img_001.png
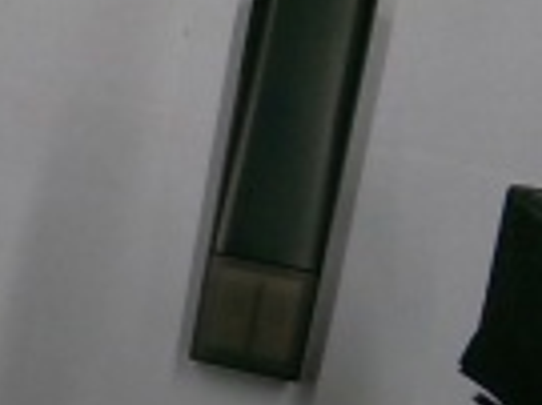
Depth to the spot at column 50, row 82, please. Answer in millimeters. 141mm
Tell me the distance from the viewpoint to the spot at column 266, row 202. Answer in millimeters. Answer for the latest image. 132mm
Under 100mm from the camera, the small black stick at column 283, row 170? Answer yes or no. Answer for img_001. no
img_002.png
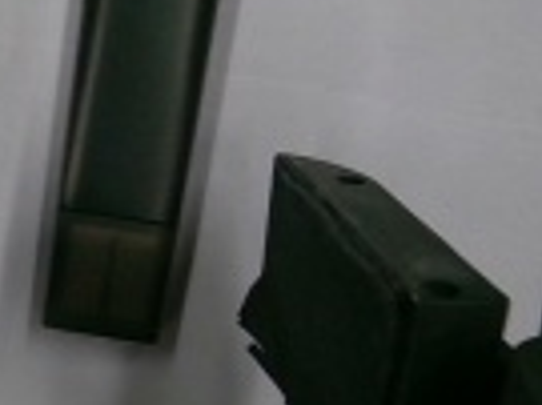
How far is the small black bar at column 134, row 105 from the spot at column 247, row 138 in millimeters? 19mm
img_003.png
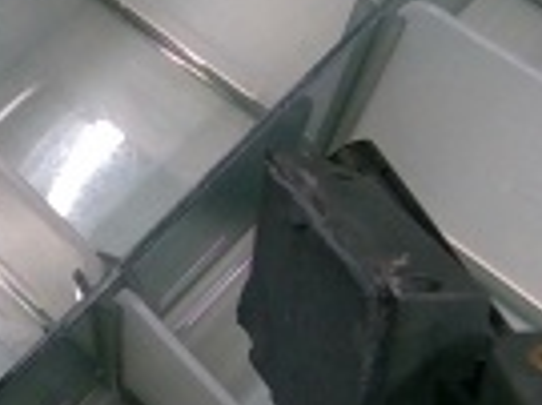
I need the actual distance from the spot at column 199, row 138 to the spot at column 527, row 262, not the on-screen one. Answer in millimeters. 51mm
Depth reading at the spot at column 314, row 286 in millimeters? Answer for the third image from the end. 131mm
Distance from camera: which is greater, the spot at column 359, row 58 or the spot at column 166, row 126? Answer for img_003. the spot at column 166, row 126
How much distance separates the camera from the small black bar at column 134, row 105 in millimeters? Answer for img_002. 115mm
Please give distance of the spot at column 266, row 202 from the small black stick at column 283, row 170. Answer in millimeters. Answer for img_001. 5mm
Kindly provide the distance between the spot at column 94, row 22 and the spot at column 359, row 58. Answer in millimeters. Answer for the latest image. 57mm
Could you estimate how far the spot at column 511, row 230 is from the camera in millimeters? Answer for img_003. 125mm
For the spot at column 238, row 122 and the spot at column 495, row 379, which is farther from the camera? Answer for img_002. the spot at column 238, row 122
